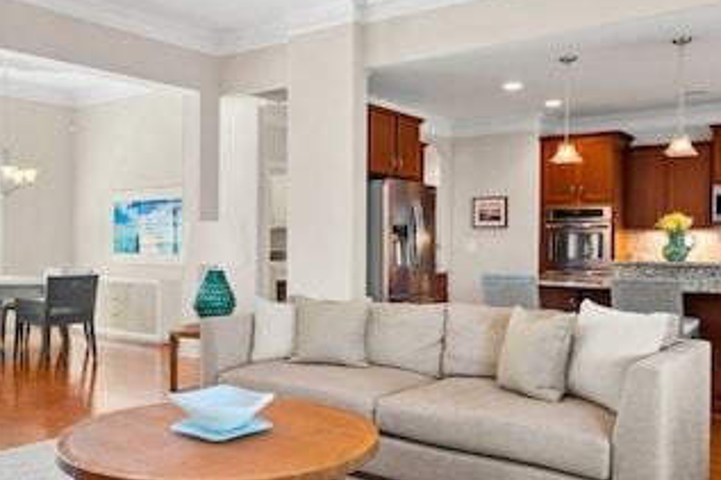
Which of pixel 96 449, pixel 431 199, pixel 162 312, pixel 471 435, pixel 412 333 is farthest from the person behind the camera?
pixel 162 312

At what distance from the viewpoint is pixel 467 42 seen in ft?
16.9

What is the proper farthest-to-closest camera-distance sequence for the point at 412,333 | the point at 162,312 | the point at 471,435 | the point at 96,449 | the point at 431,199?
the point at 162,312, the point at 431,199, the point at 412,333, the point at 471,435, the point at 96,449

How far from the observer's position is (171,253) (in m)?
8.11

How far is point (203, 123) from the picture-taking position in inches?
255

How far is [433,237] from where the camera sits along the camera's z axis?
695cm

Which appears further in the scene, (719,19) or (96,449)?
(719,19)

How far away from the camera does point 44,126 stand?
8951mm

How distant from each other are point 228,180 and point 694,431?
16.7 ft

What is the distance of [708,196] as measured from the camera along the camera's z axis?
8086 millimetres

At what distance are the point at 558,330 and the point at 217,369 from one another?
6.09 ft

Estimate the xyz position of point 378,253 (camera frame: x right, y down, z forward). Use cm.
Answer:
(14, 11, 611)

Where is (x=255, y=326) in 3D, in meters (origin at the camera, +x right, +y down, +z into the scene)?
(-0.61, 0.50, 4.18)

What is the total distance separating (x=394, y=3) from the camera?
5.43 m

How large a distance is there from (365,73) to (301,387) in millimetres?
2865

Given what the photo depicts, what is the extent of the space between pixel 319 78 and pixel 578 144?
4059 millimetres

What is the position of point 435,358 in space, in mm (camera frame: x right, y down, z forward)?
(395, 630, 3888)

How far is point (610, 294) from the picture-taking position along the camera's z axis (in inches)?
217

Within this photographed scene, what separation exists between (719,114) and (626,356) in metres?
5.86

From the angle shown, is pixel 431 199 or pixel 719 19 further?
pixel 431 199

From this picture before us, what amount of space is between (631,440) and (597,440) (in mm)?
124

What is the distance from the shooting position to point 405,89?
7054mm

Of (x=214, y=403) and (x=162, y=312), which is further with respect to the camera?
(x=162, y=312)
